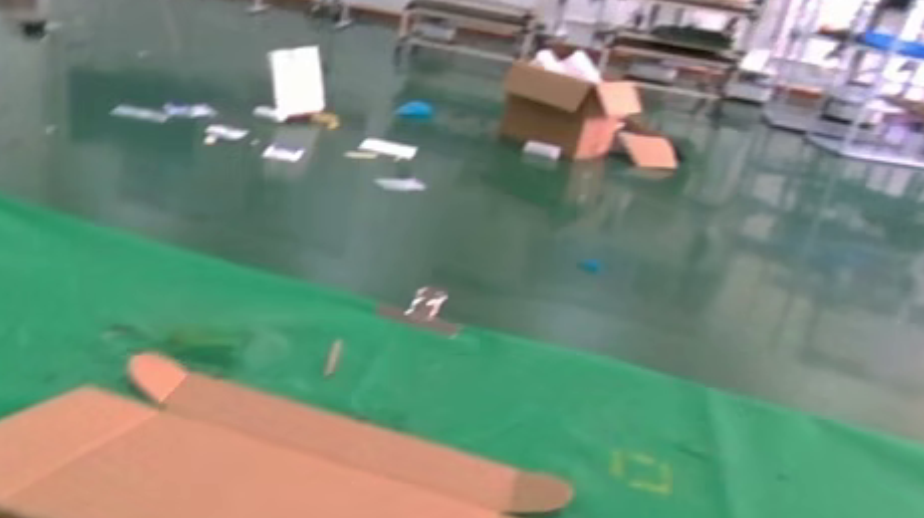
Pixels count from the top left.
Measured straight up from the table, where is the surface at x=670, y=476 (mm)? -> The surface at x=670, y=476 is 0 millimetres above the table.
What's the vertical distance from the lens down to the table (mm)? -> The lens's height over the table is 305 millimetres.
